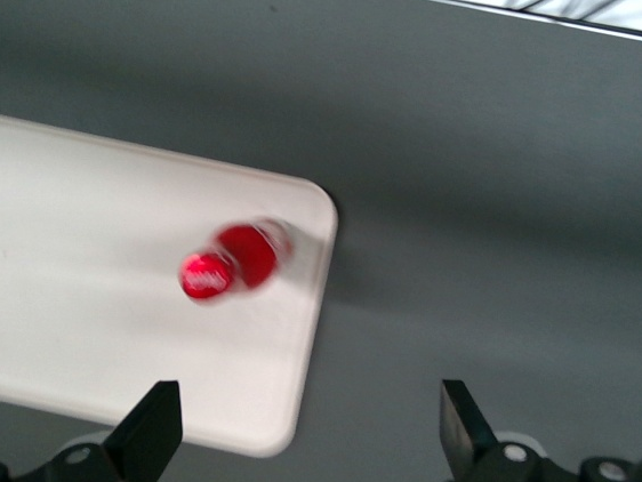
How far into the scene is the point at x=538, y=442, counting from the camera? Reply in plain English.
The photo places the point at x=538, y=442 at a depth of 16.9 inches.

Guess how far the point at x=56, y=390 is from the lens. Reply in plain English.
Along the camera's viewing axis, the point at x=56, y=390 is 17.5 inches out.

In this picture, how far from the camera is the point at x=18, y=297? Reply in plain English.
As far as I can tell, the point at x=18, y=297 is 17.2 inches from the camera.

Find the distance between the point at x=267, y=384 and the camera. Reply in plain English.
In this image, the depth of the point at x=267, y=384 is roughly 17.0 inches.

